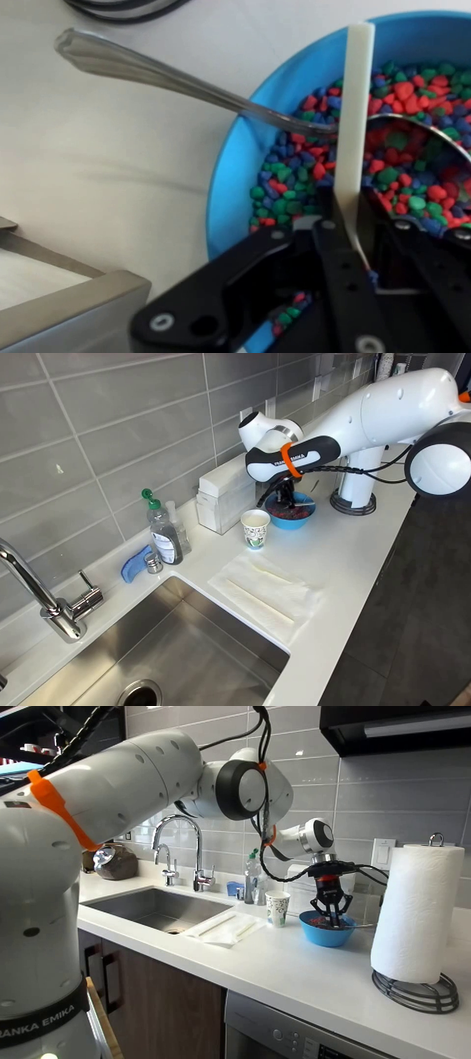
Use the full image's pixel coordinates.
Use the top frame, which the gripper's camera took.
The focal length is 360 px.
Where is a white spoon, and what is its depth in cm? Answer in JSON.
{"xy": [355, 108], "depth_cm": 14.5}
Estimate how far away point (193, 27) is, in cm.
24.0
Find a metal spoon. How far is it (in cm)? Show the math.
Location: (172, 80)
Edge pixels: (55, 40), (314, 137)
Span in pixels = √((314 - 55)² + (137 - 40)²) = 277 px
Actual span ≈ 11.1 cm
Distance = focal length · actual span / span in pixels = 360 · 11.1 / 277 = 14.4 cm
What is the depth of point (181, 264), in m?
0.24
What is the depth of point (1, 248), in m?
0.25
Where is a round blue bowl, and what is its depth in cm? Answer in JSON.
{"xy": [230, 194], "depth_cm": 17.0}
